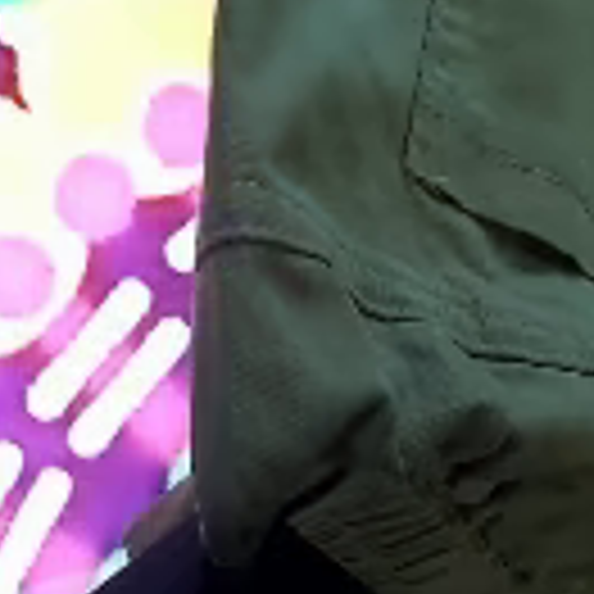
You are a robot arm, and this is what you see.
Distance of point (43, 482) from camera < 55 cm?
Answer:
Yes.
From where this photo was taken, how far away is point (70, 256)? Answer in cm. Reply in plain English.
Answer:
From the viewpoint of this photo, point (70, 256) is 25.0 cm away.
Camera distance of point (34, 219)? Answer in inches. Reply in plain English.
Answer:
Point (34, 219) has a depth from the camera of 9.8 in.
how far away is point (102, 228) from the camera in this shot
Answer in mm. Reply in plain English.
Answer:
Looking through the camera, point (102, 228) is about 254 mm away.
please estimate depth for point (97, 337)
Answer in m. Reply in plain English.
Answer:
The range from the camera to point (97, 337) is 0.257 m.
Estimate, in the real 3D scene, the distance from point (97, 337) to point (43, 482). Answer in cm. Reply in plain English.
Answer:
Between point (97, 337) and point (43, 482), the distance is 3.7 cm.
